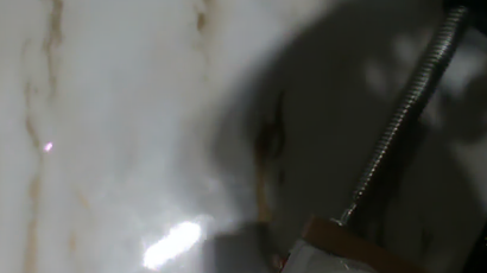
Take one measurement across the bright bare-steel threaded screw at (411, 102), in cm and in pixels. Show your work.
Physical size ≈ 14.5 cm
Endpoints: (344, 225), (464, 7)
Size in the image = √((464 - 344)² + (225 - 7)²) = 249 px
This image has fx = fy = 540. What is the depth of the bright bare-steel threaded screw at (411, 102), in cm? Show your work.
Distance = focal length × physical size / size in the image = 540 × 14.5 / 249 = 31.4 cm
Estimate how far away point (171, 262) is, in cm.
31.8
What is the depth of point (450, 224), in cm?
32.9
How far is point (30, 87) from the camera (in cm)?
31.4
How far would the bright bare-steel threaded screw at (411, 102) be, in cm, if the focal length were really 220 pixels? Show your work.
Distance = focal length × physical size / size in the image = 220 × 14.5 / 249 = 12.8 cm
